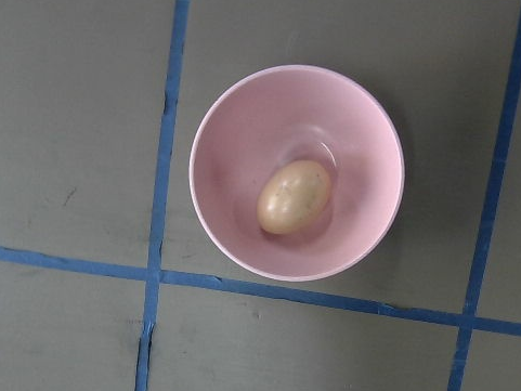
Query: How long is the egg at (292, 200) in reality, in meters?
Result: 0.059m.
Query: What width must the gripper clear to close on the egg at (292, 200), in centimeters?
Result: 4.2cm.
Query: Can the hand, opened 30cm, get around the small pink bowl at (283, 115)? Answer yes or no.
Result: Yes.
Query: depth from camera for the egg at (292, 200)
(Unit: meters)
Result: 0.340m.
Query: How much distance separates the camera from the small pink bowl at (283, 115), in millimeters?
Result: 345mm.
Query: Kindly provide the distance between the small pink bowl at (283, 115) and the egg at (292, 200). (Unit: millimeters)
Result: 60mm.
